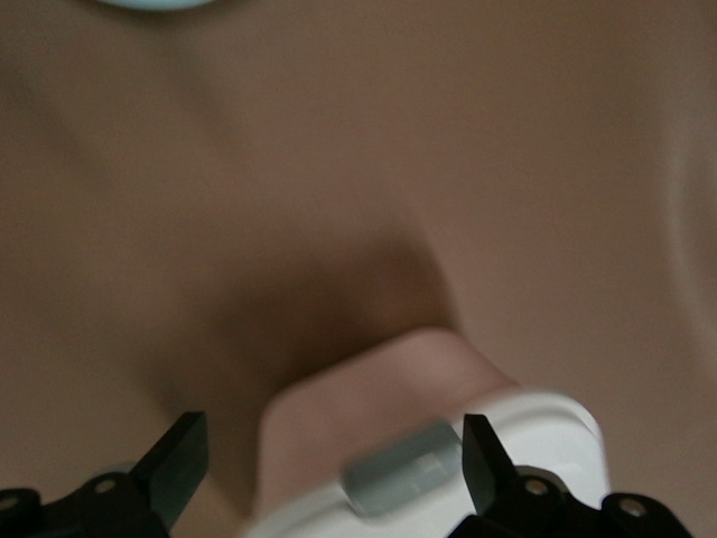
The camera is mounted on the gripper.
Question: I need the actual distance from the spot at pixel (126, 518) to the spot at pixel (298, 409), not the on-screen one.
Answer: 0.246 m

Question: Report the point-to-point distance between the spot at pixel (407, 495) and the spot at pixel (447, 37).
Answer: 0.293 m

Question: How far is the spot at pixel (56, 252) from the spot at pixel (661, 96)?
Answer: 0.479 m

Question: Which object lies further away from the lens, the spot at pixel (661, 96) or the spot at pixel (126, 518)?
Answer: the spot at pixel (661, 96)

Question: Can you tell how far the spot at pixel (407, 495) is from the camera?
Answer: 0.228 m

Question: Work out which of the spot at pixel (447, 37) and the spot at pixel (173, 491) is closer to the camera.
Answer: the spot at pixel (173, 491)

